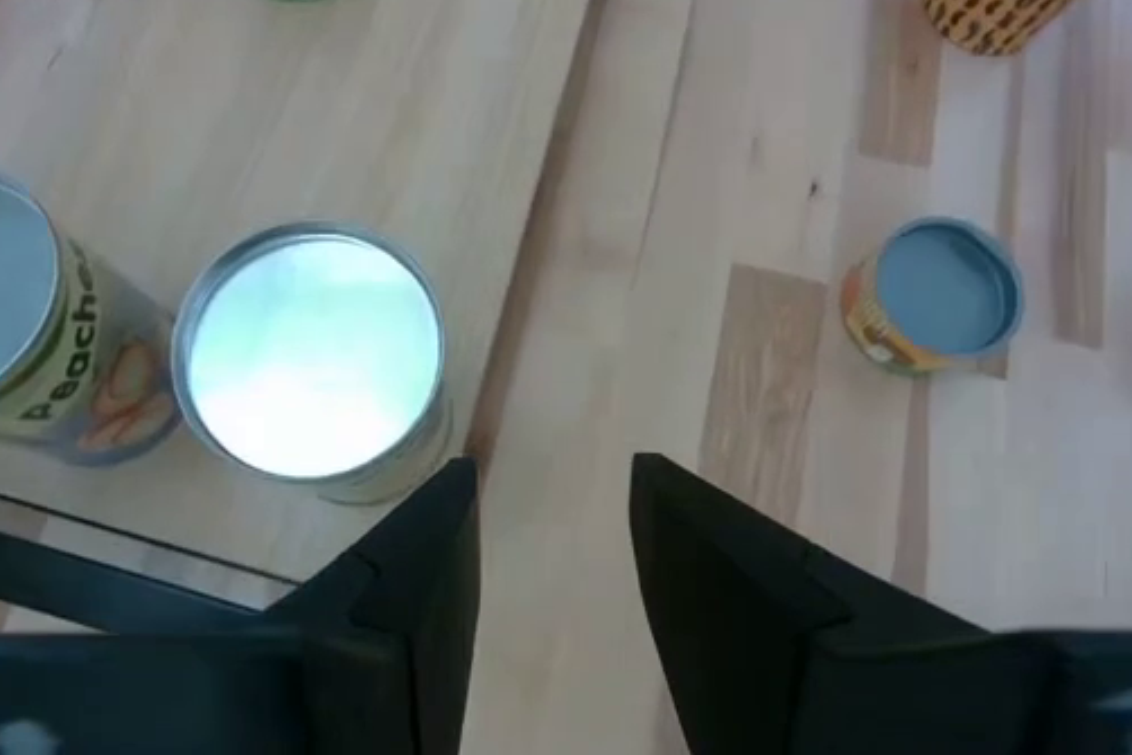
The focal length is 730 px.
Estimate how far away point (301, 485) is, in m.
0.177
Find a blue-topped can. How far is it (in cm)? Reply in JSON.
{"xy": [934, 300], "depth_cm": 31.5}
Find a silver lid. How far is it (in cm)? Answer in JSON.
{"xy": [307, 332], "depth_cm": 18.5}
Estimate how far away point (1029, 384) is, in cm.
33.4
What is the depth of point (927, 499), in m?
0.318
